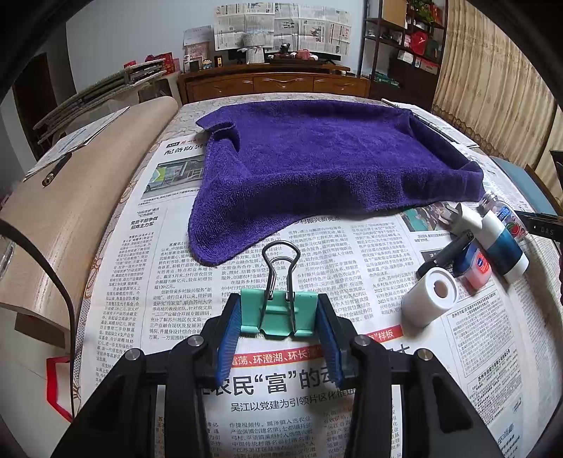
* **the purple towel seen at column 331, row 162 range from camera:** 21.7 centimetres
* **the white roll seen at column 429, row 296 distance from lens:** 9.6 centimetres
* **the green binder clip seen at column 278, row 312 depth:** 10.9 centimetres
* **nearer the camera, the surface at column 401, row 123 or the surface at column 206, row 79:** the surface at column 401, row 123
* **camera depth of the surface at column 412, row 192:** 16.9 centimetres
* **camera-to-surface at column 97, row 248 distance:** 15.2 centimetres
